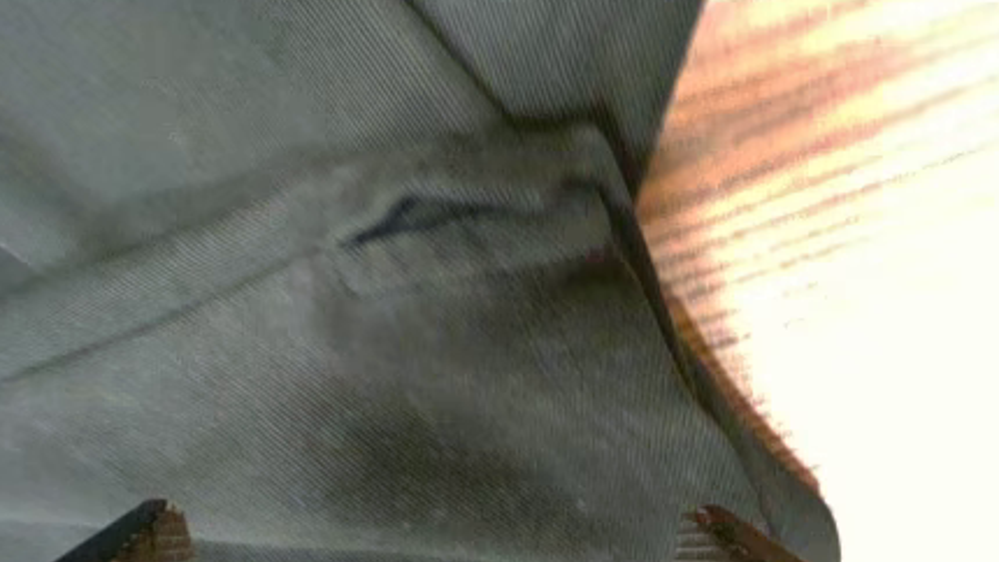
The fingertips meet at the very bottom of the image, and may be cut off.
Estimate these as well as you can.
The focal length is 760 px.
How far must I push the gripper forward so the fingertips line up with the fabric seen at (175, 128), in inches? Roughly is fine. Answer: about 3 inches
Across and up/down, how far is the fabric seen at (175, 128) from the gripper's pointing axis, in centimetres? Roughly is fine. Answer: left by 5 centimetres, up by 4 centimetres
